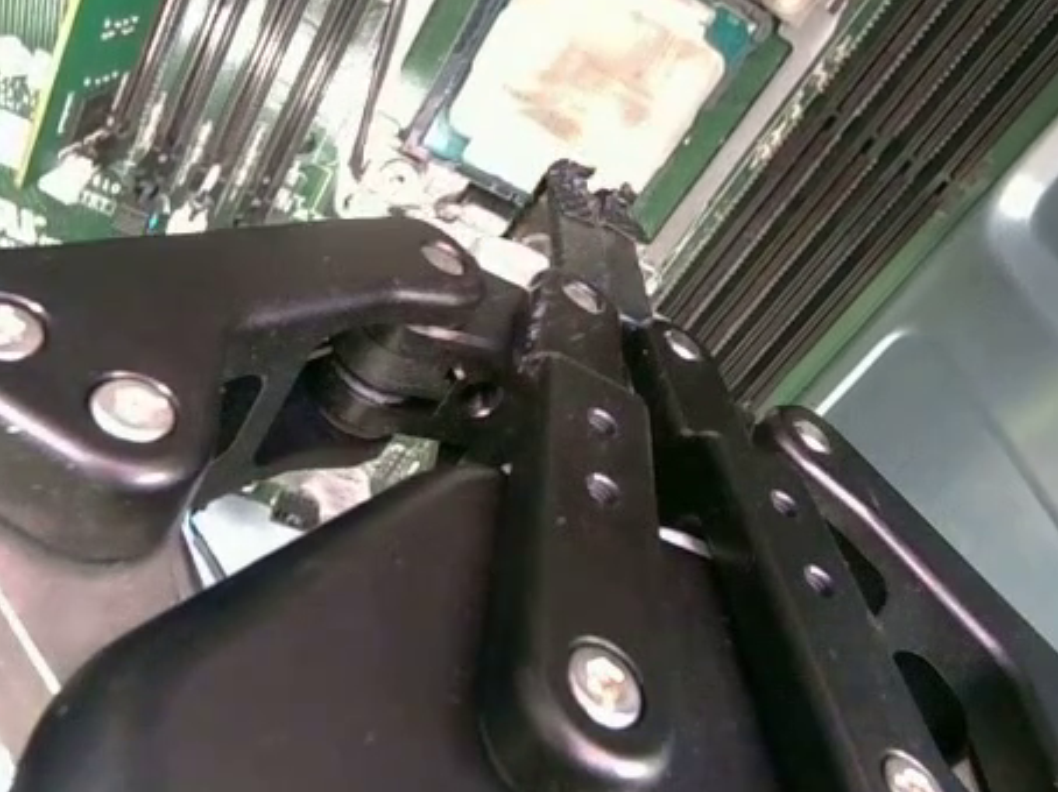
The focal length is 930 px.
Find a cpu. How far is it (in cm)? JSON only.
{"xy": [597, 75], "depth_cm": 17.6}
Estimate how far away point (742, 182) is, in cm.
19.6
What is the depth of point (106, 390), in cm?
6.9
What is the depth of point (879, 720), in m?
0.071
